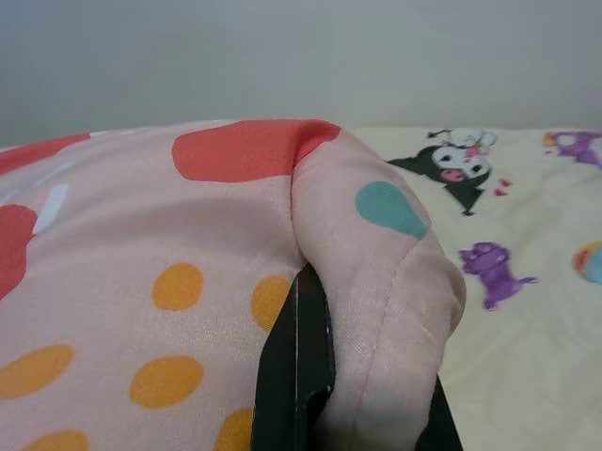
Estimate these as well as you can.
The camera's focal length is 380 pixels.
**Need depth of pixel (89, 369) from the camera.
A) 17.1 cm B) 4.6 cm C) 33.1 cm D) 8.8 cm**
D

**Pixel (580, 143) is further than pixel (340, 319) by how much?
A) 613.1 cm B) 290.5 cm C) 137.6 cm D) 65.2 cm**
D

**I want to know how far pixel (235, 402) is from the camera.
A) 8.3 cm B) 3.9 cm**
A

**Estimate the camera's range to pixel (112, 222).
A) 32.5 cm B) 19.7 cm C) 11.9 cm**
C

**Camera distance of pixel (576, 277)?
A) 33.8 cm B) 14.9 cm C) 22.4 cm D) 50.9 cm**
D

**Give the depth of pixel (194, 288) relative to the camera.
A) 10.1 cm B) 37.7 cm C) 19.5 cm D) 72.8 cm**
A

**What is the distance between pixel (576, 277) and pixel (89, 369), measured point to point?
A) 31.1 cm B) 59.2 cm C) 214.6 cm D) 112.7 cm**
B

